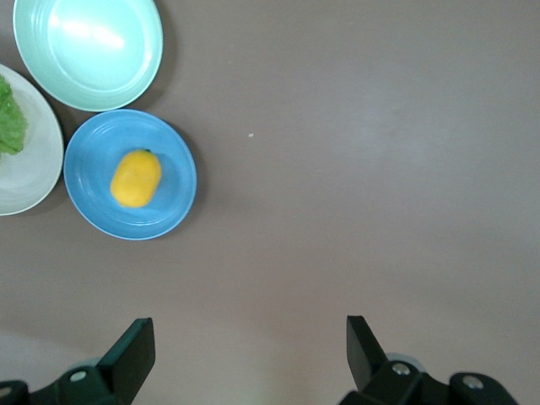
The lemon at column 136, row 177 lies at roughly 45 centimeters from the camera.
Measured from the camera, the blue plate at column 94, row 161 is 49 centimeters away.
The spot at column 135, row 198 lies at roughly 46 centimeters from the camera.
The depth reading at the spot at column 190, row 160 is 48 centimeters.
